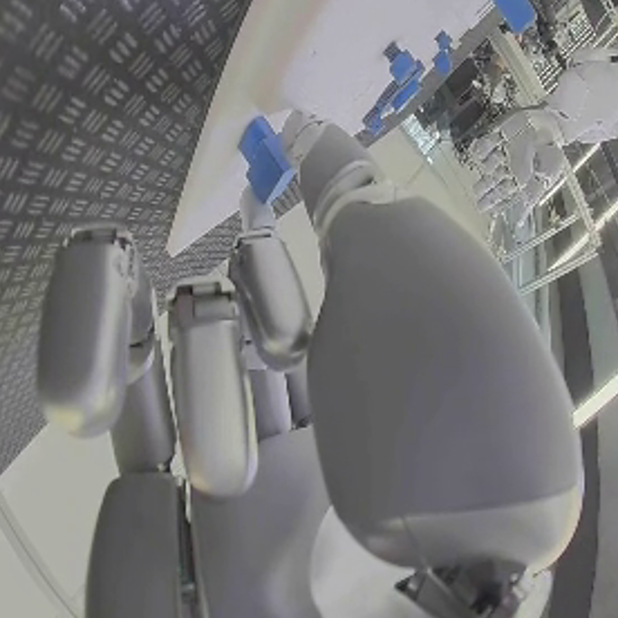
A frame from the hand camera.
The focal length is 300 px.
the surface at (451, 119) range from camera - 176.9 centimeters.
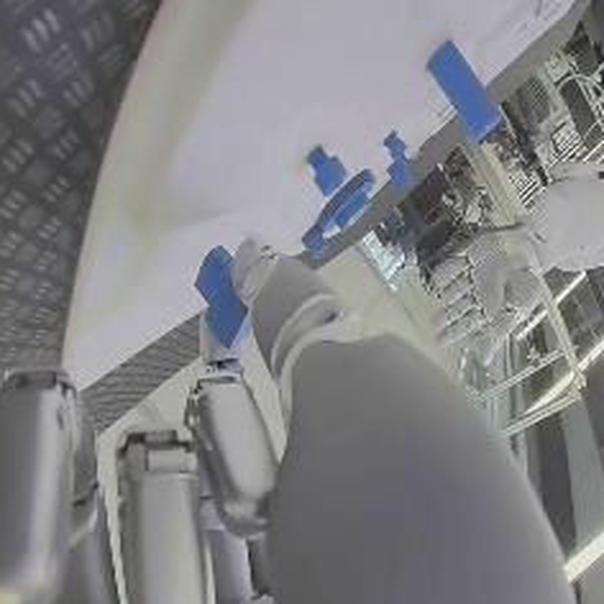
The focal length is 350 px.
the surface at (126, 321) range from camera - 15.4 centimeters.
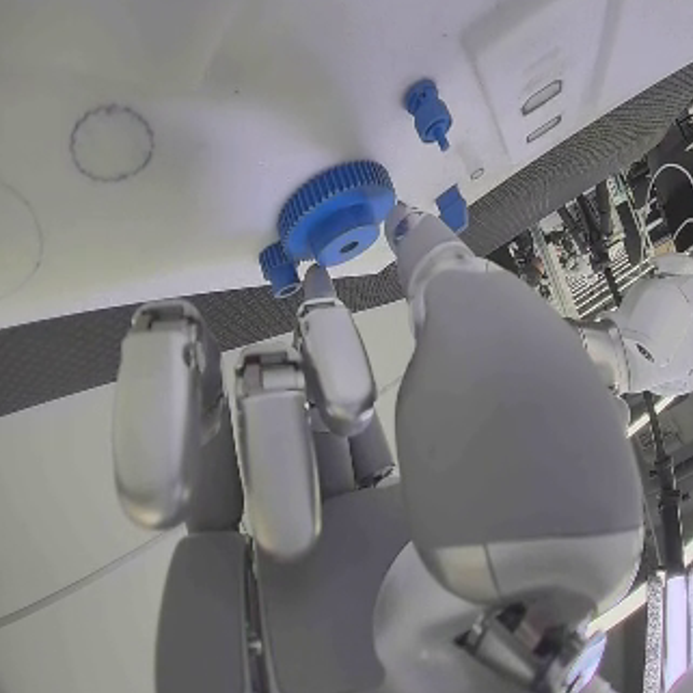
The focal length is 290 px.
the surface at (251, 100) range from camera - 6.9 centimeters.
